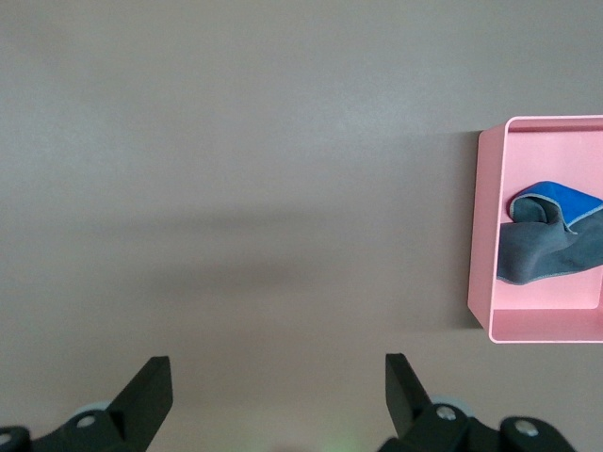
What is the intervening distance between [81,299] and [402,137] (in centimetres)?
62.5

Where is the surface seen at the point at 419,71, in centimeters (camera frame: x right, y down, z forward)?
(18.0, -24.2, 56.1)

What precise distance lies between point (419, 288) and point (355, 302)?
0.11 metres

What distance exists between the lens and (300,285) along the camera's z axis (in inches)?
24.84

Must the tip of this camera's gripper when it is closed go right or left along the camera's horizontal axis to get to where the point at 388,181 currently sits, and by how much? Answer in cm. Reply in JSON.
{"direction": "right", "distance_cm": 14.9}

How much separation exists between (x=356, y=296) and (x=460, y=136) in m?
0.31

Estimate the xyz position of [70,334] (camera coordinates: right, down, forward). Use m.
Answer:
(-0.430, 0.198, 0.665)

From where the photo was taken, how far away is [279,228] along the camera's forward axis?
613 millimetres

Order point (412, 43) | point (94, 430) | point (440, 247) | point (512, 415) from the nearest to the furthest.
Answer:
1. point (94, 430)
2. point (412, 43)
3. point (440, 247)
4. point (512, 415)

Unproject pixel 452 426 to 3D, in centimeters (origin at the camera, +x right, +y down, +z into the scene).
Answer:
(4.1, 5.4, 9.9)

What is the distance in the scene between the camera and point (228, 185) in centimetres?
60.3

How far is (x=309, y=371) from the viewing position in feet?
2.17

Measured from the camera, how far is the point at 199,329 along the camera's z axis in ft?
2.14

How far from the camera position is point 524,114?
1.862ft

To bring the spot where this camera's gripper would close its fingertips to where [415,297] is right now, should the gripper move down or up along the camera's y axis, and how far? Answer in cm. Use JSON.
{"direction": "down", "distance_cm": 6.0}

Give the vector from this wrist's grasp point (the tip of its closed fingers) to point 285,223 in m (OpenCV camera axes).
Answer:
(-0.019, -0.066, 0.447)

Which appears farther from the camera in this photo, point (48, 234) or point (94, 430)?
point (48, 234)

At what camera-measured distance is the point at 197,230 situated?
61.9 centimetres

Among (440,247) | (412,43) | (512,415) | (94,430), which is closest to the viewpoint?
(94,430)

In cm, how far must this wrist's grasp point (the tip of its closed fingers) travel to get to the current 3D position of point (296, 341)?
50.8

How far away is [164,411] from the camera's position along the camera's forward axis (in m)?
0.14

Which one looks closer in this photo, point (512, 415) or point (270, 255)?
point (270, 255)

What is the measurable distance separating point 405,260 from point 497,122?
0.26 m

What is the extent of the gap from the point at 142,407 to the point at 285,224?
19.45 inches

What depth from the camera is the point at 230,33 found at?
1.838ft

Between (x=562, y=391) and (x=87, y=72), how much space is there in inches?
38.61

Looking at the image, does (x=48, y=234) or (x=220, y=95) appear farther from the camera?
(x=48, y=234)
